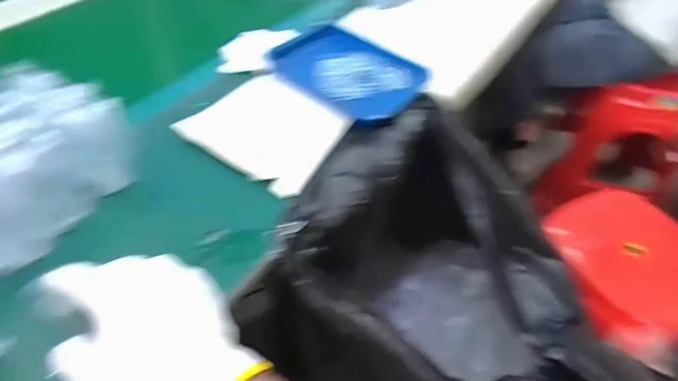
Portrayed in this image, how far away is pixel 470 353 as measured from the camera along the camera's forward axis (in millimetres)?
721

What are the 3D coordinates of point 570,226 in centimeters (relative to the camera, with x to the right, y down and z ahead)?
(45.7, 7.1, 94.7)

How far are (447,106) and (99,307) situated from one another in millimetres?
513

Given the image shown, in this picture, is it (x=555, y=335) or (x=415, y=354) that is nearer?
(x=415, y=354)

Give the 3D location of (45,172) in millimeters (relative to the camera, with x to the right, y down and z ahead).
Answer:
(-271, -17, 442)

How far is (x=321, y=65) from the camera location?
0.712 metres

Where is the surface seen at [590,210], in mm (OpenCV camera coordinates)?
(491, 40, 936)

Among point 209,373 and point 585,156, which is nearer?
point 209,373

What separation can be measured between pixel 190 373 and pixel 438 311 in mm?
454

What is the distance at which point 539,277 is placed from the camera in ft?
2.133

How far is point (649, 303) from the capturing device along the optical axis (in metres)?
0.864

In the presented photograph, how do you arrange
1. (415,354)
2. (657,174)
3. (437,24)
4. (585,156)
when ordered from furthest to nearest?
(657,174)
(585,156)
(437,24)
(415,354)

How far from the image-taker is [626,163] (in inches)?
66.20

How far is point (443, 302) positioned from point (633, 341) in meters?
0.340

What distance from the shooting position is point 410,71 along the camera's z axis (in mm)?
717

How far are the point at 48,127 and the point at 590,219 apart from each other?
2.988 feet

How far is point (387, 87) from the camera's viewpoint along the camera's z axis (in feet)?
2.265

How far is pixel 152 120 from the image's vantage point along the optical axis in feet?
1.904

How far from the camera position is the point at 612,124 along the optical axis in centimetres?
131.8

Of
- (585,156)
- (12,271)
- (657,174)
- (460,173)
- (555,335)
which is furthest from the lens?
(657,174)

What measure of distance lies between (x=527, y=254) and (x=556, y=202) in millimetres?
948

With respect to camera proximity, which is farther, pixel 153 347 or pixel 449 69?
pixel 449 69

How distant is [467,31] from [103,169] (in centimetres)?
81.4
